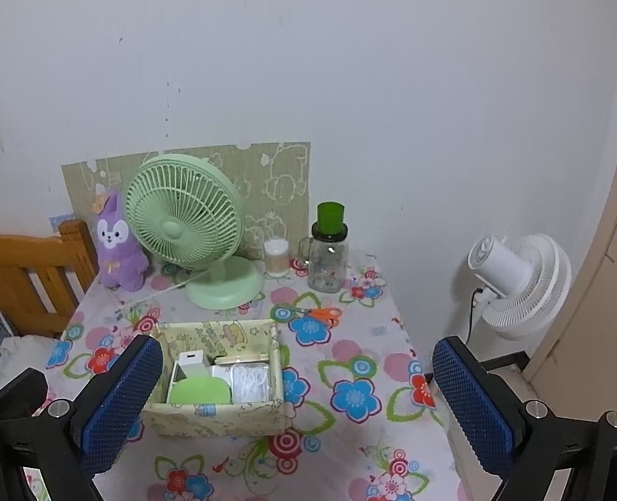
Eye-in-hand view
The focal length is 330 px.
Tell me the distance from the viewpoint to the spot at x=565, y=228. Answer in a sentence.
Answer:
From where the picture was taken, the spot at x=565, y=228 is about 34.5 inches away.
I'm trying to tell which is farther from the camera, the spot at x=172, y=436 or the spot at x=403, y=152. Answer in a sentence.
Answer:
As for the spot at x=172, y=436 and the spot at x=403, y=152, the farther away is the spot at x=403, y=152.
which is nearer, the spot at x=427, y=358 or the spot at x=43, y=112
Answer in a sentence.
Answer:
Out of the spot at x=427, y=358 and the spot at x=43, y=112, closest to the camera is the spot at x=43, y=112.
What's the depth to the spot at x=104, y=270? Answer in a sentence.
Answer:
The spot at x=104, y=270 lies at roughly 25.5 inches from the camera.
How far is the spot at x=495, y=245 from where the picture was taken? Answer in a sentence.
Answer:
The picture puts the spot at x=495, y=245 at a depth of 27.0 inches.
